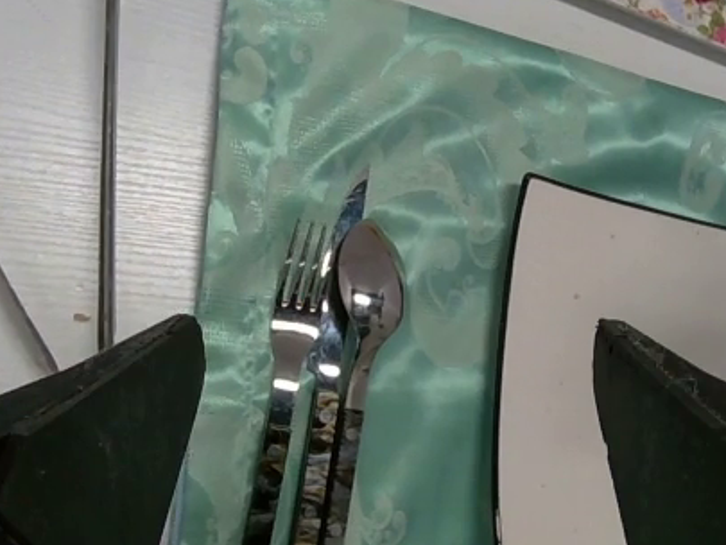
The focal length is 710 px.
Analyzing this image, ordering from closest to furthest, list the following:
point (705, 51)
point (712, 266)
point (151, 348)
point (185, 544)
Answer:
point (151, 348), point (185, 544), point (712, 266), point (705, 51)

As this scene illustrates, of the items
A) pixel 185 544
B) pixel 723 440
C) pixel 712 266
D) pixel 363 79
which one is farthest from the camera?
pixel 712 266

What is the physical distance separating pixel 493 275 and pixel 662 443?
29.6 cm

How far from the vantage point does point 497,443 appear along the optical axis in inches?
14.78

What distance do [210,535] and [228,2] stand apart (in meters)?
0.254

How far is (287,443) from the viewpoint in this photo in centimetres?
33.9

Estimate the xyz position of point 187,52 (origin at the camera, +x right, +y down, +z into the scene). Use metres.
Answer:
(-0.085, -0.107, 0.346)

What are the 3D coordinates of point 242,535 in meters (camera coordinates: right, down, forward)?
(-0.055, 0.121, 0.333)

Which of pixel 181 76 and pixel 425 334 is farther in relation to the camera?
pixel 425 334

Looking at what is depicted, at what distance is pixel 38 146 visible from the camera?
319mm

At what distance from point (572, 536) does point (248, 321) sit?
0.217 metres

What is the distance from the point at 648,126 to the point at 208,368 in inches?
12.46

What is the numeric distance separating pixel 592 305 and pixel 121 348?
1.111 feet

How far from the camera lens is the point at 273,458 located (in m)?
0.335

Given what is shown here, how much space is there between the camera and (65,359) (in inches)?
12.40

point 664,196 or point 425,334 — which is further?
point 664,196

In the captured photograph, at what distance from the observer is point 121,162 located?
1.085 feet

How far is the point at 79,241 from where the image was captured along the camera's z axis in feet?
1.055

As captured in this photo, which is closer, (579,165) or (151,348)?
(151,348)

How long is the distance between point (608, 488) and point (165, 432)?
13.33 inches

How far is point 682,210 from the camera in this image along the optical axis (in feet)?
1.506

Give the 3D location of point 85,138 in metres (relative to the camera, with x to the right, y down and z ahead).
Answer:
(-0.125, -0.060, 0.326)

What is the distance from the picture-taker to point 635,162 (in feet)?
1.453
